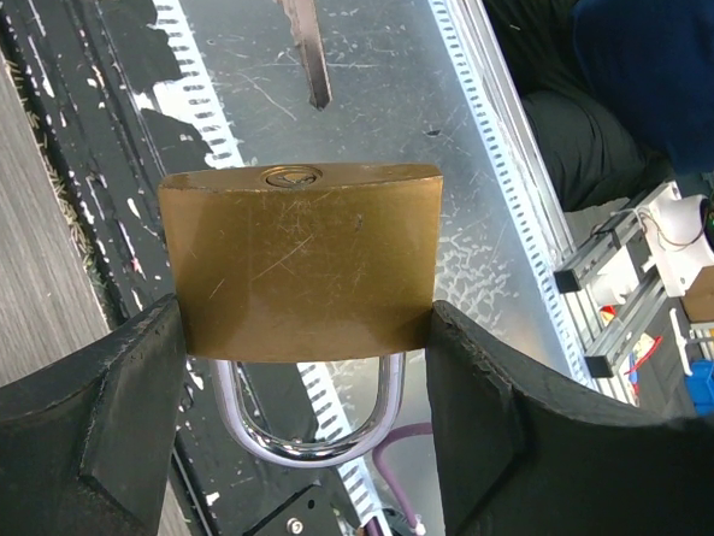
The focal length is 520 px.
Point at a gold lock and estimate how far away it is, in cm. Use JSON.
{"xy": [304, 240], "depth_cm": 12.0}
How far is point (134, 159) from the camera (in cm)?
35.5
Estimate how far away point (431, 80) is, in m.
0.579
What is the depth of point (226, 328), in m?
0.133
